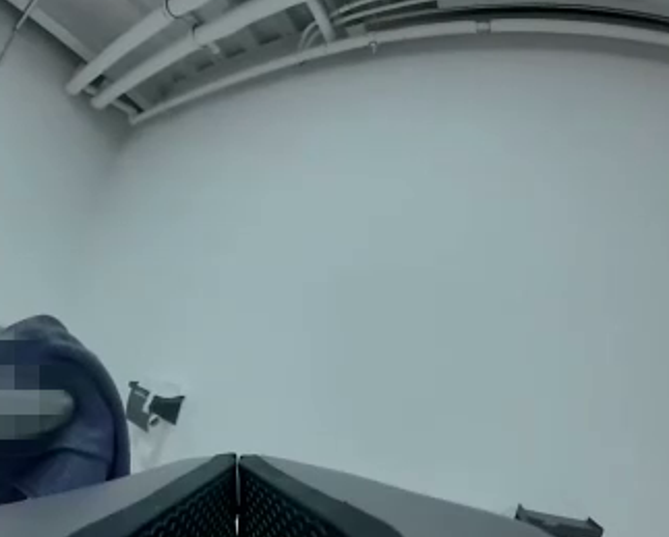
Comparing the surface at 148,359 with the cloth at 65,415, the nearer to the camera is the cloth at 65,415.
Along the camera's viewing axis, the surface at 239,222 is 107.6 cm out.
The Euclidean distance from the surface at 141,378 to the cloth at 65,415 measures 104.1 cm.
The depth of the surface at 88,137 is 144.5 cm.
For the surface at 96,224 versus the surface at 141,378, closer to the camera is the surface at 141,378.
From the lens, the surface at 332,519 is about 6.3 cm away.
